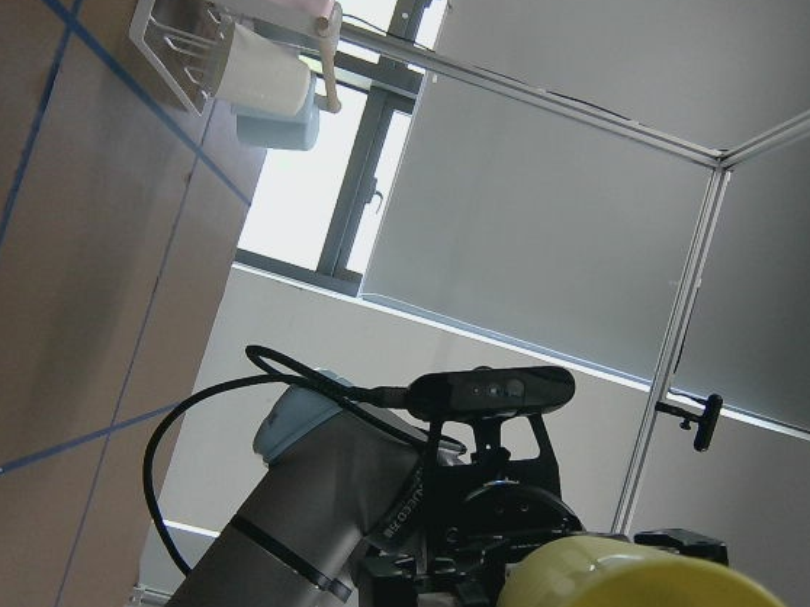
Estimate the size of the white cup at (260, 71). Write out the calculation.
Real size ≈ 9.9 cm
Opposite edges: (210, 55), (307, 87)
Size in pixels = √((307 - 210)² + (87 - 55)²) = 102 px
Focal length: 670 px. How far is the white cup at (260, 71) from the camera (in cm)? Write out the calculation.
Distance from the camera = focal length · real size / size in pixels = 670 · 9.9 / 102 = 65.0 cm
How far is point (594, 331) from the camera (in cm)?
262.4
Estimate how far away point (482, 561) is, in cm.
25.6
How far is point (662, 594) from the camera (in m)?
0.179
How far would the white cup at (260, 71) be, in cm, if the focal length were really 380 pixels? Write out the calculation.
Distance from the camera = focal length · real size / size in pixels = 380 · 9.9 / 102 = 36.9 cm
